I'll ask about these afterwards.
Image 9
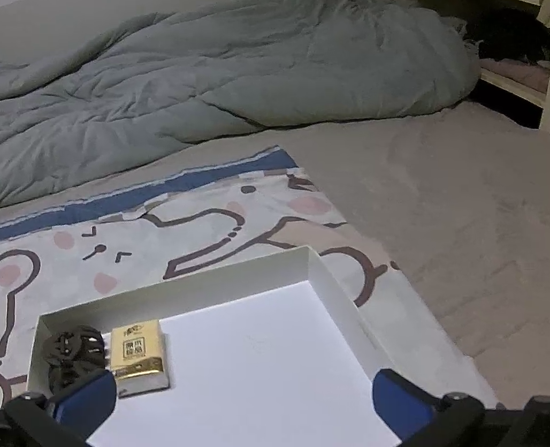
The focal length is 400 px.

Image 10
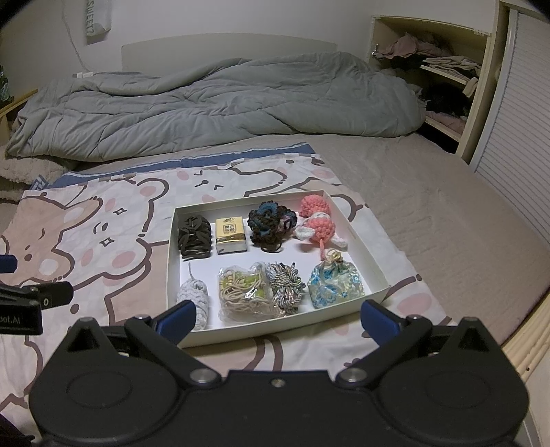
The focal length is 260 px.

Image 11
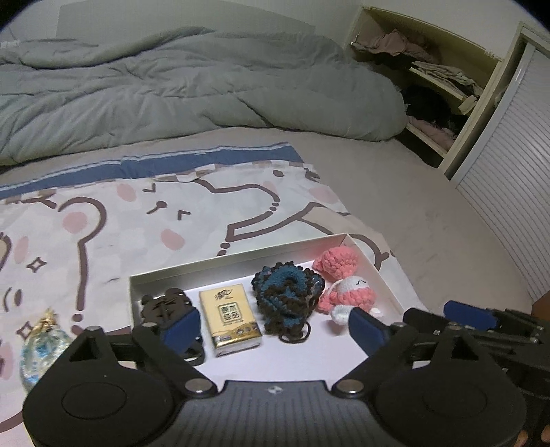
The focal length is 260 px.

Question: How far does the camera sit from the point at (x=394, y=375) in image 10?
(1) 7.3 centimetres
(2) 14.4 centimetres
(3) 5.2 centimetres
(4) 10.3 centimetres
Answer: (3) 5.2 centimetres

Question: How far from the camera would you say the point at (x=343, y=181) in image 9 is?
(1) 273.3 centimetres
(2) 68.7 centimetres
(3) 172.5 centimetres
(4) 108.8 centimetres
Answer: (2) 68.7 centimetres

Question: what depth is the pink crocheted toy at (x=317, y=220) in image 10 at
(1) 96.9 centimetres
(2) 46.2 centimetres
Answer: (2) 46.2 centimetres

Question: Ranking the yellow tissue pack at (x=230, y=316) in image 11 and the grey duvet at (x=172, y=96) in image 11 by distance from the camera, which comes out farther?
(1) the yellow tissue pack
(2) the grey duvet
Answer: (2) the grey duvet

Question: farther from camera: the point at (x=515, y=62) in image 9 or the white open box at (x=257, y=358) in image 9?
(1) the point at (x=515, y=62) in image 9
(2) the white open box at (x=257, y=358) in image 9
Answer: (1) the point at (x=515, y=62) in image 9

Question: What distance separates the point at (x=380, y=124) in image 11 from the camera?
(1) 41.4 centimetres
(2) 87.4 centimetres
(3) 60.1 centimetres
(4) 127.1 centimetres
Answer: (2) 87.4 centimetres

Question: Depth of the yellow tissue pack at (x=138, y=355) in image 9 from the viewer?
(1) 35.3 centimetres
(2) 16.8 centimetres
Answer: (1) 35.3 centimetres

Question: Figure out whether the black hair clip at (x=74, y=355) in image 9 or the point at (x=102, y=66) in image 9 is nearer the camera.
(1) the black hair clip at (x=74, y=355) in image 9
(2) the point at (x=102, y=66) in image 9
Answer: (1) the black hair clip at (x=74, y=355) in image 9

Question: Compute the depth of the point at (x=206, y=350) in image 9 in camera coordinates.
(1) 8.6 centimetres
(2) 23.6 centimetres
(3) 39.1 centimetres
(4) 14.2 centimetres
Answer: (3) 39.1 centimetres

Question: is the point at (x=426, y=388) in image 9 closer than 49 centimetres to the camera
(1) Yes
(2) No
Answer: (1) Yes

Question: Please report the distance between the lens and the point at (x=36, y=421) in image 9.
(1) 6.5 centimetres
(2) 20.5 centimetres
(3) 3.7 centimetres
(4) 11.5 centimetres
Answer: (1) 6.5 centimetres

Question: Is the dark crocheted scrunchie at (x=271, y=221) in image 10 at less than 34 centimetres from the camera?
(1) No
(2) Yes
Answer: (1) No

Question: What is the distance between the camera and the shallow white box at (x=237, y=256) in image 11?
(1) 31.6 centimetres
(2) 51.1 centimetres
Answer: (1) 31.6 centimetres

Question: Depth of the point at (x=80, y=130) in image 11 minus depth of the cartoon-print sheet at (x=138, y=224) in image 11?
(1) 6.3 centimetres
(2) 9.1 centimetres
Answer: (1) 6.3 centimetres

